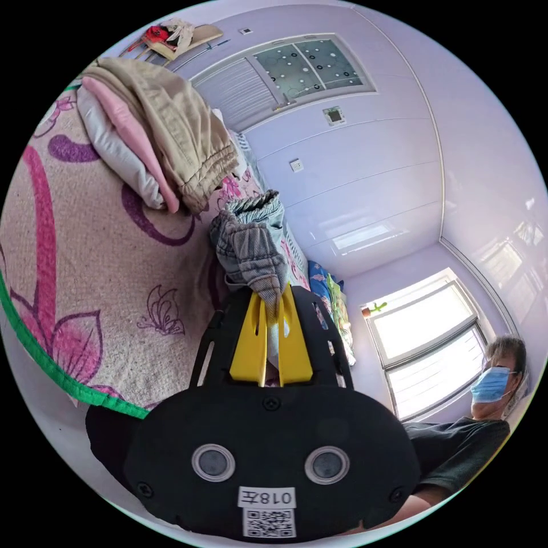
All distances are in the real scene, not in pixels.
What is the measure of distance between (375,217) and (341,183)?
0.591 metres

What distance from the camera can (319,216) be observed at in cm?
159.1

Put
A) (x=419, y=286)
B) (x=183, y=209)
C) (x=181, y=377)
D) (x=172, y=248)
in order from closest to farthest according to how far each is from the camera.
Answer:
1. (x=181, y=377)
2. (x=172, y=248)
3. (x=183, y=209)
4. (x=419, y=286)

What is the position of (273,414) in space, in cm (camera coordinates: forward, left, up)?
(4.2, 0.1, -4.6)

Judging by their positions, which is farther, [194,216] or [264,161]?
[264,161]

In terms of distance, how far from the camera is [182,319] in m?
0.171

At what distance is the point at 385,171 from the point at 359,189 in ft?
1.223

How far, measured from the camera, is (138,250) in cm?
12.8

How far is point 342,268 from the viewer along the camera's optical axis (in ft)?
6.725

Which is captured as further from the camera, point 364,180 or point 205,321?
point 364,180

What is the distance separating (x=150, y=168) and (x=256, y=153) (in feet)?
4.805

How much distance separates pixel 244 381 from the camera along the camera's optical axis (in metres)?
0.061

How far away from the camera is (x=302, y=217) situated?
63.28 inches

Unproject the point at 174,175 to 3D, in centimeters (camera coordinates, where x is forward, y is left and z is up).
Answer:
(15.6, 13.1, 13.1)

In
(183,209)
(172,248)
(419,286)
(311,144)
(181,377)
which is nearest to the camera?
(181,377)

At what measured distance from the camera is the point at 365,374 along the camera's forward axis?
128.0cm

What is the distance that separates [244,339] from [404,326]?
2.084 metres

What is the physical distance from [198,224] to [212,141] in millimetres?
174

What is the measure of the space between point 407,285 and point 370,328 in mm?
773

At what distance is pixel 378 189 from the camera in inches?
53.01

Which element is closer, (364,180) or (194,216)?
(194,216)

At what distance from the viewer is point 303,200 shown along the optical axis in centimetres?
149.1

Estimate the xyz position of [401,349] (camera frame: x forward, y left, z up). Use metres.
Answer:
(1.321, -1.345, -0.773)
